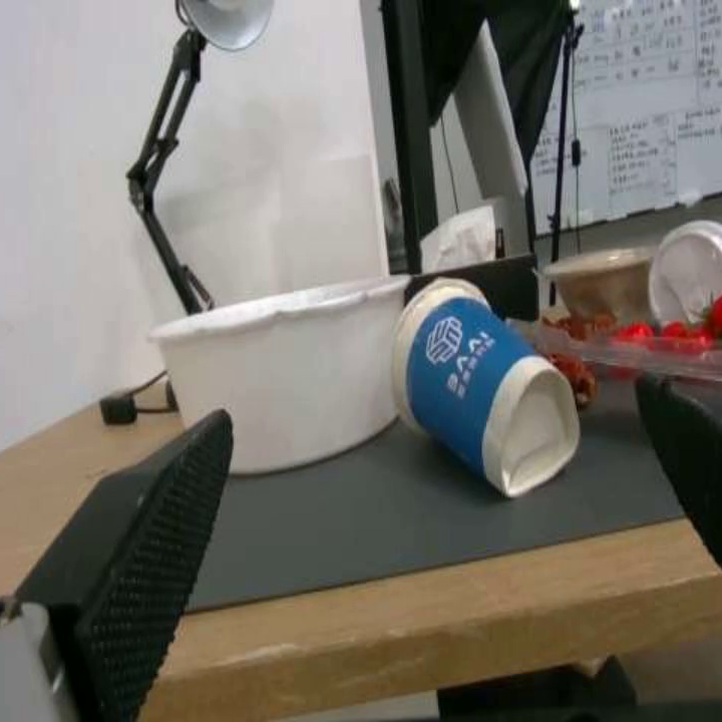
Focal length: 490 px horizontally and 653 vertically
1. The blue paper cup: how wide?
My estimate is 0.07 metres.
